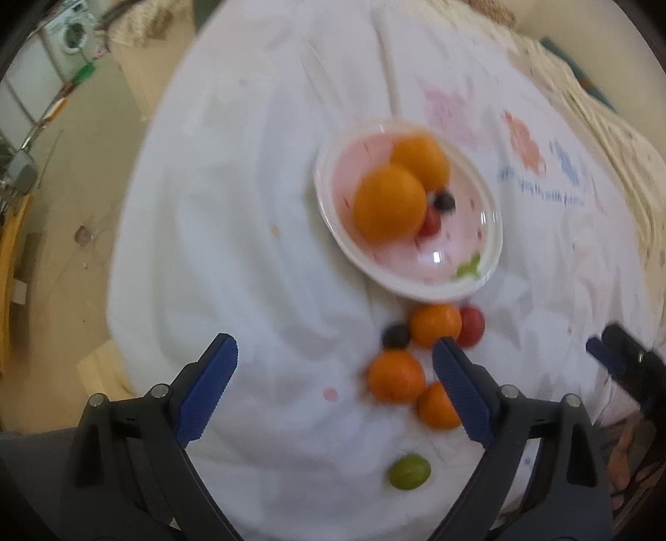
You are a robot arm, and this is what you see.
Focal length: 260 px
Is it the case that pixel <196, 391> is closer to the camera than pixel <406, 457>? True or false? True.
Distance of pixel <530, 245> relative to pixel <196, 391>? About 34.6 cm.
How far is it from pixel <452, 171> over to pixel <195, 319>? About 28.7 cm.
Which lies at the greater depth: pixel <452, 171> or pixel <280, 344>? Pixel <452, 171>.
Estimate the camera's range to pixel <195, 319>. About 15.1 cm.
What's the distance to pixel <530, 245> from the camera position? About 25.0 cm.
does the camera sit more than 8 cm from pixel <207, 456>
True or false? True.
